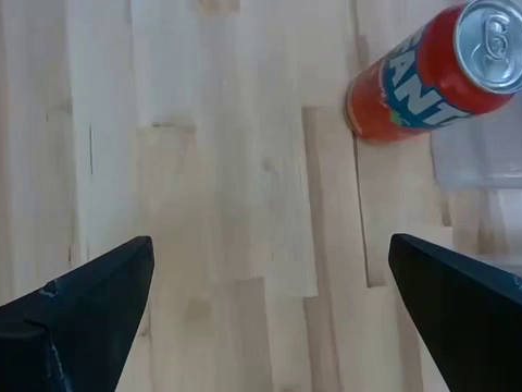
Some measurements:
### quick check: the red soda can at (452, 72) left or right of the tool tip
right

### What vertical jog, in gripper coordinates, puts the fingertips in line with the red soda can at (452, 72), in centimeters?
up 5.1 centimeters

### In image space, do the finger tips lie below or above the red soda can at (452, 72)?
below

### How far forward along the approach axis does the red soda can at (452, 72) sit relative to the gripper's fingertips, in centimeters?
10.2 centimeters

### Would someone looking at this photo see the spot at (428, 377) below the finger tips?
yes

